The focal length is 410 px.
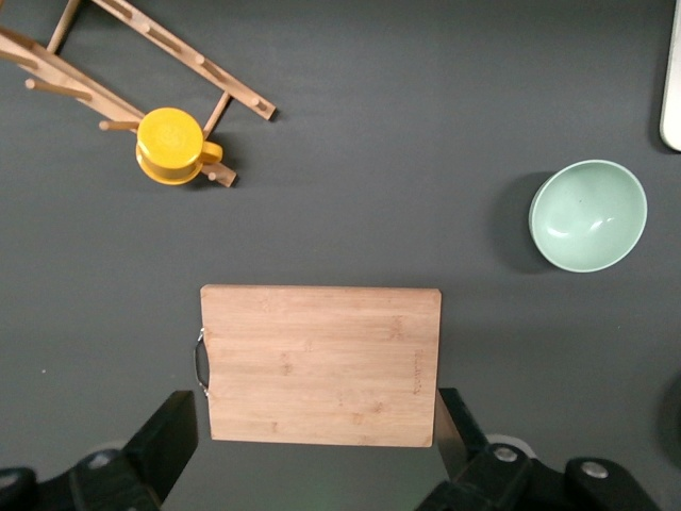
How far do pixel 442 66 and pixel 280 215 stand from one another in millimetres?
280

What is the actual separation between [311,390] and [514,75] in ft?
1.638

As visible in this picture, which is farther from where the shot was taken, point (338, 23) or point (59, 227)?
point (59, 227)

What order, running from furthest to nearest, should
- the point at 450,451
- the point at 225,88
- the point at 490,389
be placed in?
the point at 490,389 > the point at 225,88 > the point at 450,451

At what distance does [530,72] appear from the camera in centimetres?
51.0

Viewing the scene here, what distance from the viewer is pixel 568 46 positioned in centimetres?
50.2

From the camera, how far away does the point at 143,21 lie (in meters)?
0.454

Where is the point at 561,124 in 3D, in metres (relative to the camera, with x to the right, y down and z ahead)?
(0.276, -0.173, 0.520)

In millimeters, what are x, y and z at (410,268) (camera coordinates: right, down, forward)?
(91, 12, 565)

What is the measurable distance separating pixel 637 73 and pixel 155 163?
581 millimetres

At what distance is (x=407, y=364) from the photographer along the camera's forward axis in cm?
57.8

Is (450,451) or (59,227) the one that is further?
(59,227)

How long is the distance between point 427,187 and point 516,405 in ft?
1.122

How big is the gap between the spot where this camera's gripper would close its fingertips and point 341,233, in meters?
0.407

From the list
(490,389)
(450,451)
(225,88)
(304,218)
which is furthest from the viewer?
(490,389)

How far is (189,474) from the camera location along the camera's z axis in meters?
0.643

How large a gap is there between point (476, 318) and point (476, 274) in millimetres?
64

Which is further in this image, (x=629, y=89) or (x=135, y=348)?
(x=135, y=348)

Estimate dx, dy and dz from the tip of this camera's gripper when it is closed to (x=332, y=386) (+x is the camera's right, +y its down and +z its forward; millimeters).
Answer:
(-6, 120, 426)

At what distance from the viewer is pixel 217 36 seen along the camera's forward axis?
516 mm

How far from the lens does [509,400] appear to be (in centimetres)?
59.7

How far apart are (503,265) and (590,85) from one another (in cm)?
24.7

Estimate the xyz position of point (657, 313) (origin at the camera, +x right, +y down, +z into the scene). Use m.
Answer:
(0.432, 0.074, 0.563)

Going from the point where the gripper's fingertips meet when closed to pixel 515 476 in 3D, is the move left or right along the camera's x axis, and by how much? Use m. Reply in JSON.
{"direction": "right", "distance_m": 0.051}

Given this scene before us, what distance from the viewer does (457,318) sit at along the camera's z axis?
57.6 cm

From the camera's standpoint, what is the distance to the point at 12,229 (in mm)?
577

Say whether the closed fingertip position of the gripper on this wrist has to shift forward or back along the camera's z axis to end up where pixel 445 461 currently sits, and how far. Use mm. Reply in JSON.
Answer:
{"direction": "back", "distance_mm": 27}
